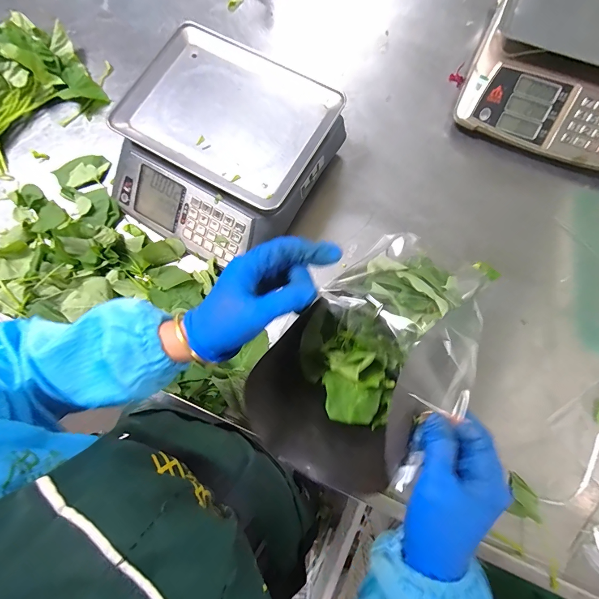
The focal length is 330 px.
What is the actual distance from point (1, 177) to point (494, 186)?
96.4 centimetres

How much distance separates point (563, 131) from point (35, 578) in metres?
0.848

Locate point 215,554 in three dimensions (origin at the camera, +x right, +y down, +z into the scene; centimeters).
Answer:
(-5.9, 17.8, 23.0)

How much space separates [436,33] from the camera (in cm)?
68.5

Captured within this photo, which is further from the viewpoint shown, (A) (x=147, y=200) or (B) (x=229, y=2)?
(B) (x=229, y=2)

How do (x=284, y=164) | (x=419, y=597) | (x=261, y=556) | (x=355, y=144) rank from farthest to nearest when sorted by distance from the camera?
(x=355, y=144)
(x=284, y=164)
(x=261, y=556)
(x=419, y=597)

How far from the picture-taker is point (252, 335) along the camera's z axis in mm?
279

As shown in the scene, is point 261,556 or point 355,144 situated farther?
point 355,144

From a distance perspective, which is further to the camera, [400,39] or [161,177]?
[400,39]

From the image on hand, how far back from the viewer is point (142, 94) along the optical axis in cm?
55.8

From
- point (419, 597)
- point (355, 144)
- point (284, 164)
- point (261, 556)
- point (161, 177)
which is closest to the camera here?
point (419, 597)

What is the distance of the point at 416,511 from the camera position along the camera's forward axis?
0.834ft

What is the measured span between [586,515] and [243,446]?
55.3 centimetres

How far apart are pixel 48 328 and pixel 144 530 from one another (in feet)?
0.689

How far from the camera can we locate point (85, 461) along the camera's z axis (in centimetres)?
22.1

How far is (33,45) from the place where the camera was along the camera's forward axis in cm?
63.7

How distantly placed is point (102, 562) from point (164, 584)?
3.6 cm

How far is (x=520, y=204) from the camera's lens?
607 mm

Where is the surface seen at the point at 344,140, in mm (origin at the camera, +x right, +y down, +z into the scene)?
(84, -300, 622)

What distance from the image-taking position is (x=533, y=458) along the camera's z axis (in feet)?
1.813

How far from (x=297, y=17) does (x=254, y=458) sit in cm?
84.8

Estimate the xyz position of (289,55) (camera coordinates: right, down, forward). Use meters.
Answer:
(-0.020, -0.500, 0.677)

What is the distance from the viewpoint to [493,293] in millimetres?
586
